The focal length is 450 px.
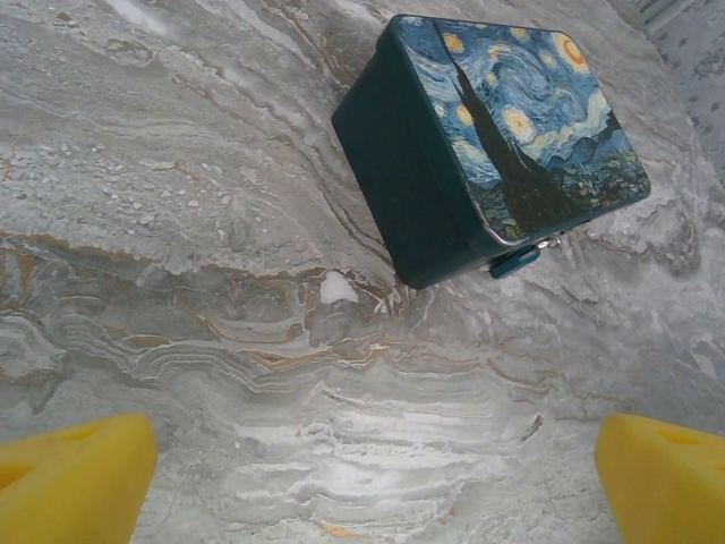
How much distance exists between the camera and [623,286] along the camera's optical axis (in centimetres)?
37.3

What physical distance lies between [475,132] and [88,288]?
0.19 m

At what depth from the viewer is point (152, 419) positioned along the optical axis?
17.4cm

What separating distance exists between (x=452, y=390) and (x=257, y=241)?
0.13 meters

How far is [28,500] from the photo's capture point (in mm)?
62

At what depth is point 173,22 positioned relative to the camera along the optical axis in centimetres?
24.3

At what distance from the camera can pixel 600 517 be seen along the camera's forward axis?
0.27m

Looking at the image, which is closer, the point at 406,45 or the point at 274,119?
the point at 406,45

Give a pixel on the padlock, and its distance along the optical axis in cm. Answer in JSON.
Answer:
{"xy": [515, 263], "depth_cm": 28.5}

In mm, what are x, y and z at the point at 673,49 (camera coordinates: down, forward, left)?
(-344, 677, -470)

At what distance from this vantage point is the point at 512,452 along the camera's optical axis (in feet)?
0.84

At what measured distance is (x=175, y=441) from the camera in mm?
175

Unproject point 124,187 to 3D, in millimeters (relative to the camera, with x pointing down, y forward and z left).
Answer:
(-38, 199, 110)

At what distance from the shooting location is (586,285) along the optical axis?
13.68 inches

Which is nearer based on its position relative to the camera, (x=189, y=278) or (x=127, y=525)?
(x=127, y=525)

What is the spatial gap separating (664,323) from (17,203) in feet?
1.50

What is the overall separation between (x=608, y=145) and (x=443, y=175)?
143 millimetres

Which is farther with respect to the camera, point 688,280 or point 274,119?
point 688,280
